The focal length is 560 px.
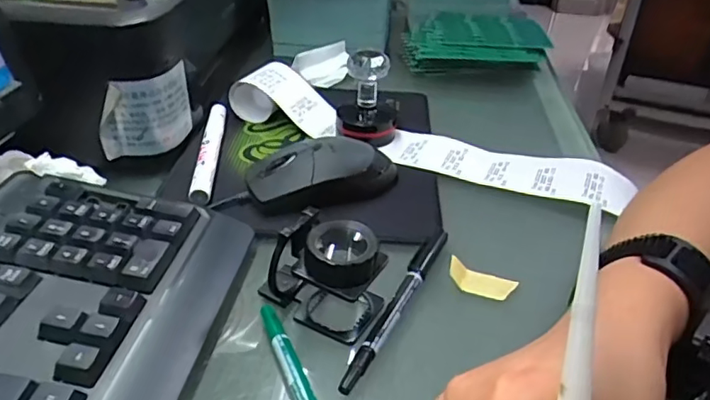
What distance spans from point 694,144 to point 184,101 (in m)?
1.932

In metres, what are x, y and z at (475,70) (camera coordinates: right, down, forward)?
(0.134, -0.145, 0.632)

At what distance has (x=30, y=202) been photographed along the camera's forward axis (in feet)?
1.126

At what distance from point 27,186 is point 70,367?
0.160 metres

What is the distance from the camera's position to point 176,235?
1.100ft

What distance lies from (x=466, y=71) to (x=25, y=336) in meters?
0.506

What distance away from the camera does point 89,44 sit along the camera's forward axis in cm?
38.3

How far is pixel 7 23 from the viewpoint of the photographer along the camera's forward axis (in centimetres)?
36.2

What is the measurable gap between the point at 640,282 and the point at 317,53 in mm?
452

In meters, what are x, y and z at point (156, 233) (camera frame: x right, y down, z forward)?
(-0.118, 0.020, 0.336)

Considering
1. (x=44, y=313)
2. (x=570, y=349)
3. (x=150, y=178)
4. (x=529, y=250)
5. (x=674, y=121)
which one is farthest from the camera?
(x=674, y=121)

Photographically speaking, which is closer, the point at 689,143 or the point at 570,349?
the point at 570,349

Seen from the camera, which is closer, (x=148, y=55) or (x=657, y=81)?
(x=148, y=55)

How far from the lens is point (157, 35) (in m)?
0.407

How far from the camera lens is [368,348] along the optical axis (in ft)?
0.970

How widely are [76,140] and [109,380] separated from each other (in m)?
0.231

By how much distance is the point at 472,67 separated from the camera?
0.630 m

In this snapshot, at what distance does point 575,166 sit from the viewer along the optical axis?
0.446 meters

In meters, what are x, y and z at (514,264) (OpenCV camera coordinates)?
(0.105, 0.042, 0.372)

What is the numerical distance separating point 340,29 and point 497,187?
291mm

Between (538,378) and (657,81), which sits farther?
(657,81)

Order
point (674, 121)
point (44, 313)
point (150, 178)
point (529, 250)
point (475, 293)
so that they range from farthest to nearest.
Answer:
point (674, 121) → point (150, 178) → point (529, 250) → point (475, 293) → point (44, 313)

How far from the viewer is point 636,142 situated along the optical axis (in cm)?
192.8
